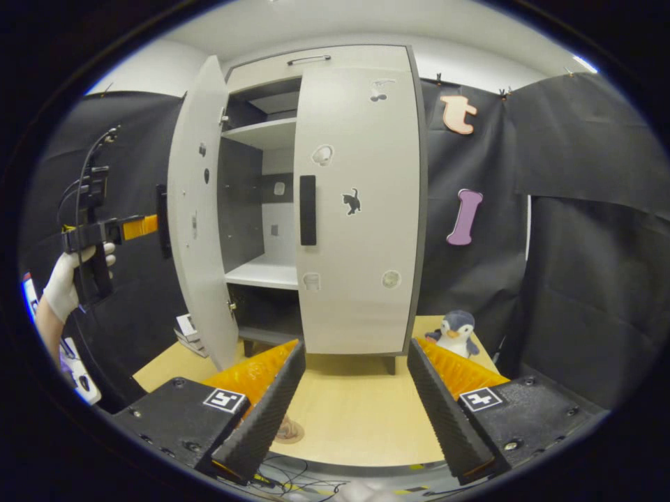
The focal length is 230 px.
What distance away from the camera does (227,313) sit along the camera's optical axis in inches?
21.77

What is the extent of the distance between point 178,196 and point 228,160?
0.845ft

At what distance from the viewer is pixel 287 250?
759 millimetres

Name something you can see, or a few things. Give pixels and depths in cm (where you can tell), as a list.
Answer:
- round coaster [293, 431]
- black handle [308, 209]: 40.2 cm
- toy penguin [456, 333]: 51.0 cm
- wooden table [358, 411]: 41.4 cm
- grey cabinet [323, 63]

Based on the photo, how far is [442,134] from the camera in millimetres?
793

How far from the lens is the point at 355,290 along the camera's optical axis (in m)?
0.454

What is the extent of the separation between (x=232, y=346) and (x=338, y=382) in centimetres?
32.5

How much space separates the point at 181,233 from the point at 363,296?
397 mm

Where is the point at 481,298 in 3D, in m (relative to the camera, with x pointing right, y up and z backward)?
(0.758, -0.277, -0.961)

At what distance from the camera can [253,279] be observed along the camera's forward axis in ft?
1.798

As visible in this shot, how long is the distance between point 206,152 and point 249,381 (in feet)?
1.717

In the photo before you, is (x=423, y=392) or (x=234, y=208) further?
(x=234, y=208)

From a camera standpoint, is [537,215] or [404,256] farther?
[537,215]

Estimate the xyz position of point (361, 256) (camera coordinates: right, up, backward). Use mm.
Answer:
(53, -13, -435)

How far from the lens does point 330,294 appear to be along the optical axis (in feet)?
1.510

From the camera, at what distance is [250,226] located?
67.8 cm

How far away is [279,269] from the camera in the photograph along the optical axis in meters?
0.627
